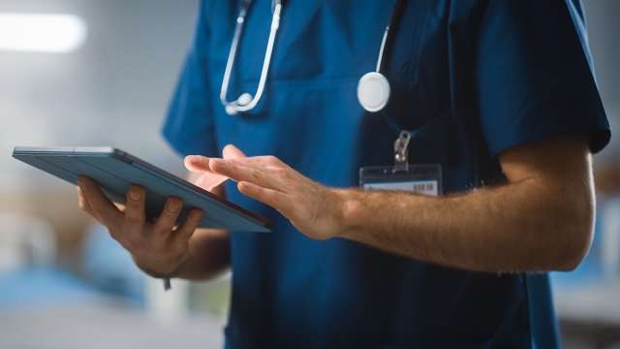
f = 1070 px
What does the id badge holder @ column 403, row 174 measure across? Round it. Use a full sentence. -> The width of the id badge holder @ column 403, row 174 is 9cm.
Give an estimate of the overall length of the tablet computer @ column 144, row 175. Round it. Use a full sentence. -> At its longest, the tablet computer @ column 144, row 175 measures roughly 27cm.
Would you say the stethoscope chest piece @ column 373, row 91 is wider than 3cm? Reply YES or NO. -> YES
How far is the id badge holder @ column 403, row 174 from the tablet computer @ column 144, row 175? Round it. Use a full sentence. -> The Euclidean distance from the id badge holder @ column 403, row 174 to the tablet computer @ column 144, row 175 measures 30cm.
